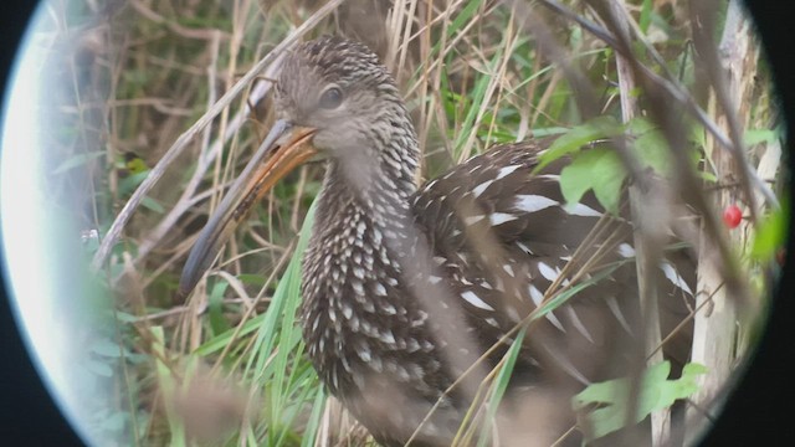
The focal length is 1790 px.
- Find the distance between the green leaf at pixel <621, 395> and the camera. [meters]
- 0.864 meters
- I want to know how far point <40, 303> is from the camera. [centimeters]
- 102.0 centimeters
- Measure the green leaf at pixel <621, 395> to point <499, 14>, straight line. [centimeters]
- 23.6 centimeters
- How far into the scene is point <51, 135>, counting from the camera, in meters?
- 1.036 meters
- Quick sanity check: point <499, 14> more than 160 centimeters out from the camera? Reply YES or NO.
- NO
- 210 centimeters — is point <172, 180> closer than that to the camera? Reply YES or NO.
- YES
